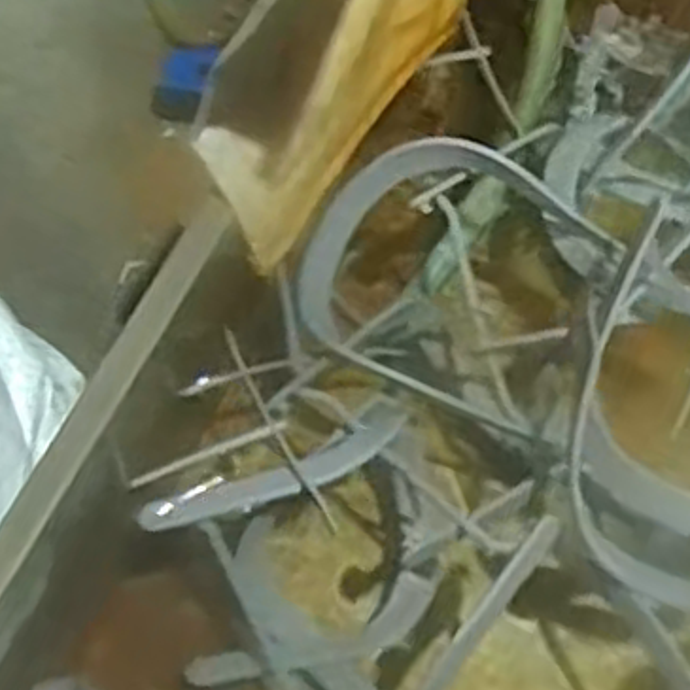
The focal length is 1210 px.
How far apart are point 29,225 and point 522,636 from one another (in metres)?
0.486

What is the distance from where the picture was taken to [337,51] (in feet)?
2.451

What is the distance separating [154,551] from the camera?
798mm

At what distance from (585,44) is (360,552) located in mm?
412

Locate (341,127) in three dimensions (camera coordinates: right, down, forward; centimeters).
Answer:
(-0.4, -13.8, 76.3)

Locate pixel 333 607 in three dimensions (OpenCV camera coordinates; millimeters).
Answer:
(-10, 178, 832)

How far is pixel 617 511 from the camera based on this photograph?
0.780 metres

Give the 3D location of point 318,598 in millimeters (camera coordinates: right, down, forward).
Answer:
(-20, 172, 831)

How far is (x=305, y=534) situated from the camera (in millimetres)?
835

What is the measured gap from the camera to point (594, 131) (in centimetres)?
86.8

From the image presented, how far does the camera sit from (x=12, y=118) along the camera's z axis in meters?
1.002

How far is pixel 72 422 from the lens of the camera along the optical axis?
24.81 inches

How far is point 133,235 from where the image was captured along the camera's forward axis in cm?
96.2

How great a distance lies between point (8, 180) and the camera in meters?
0.960
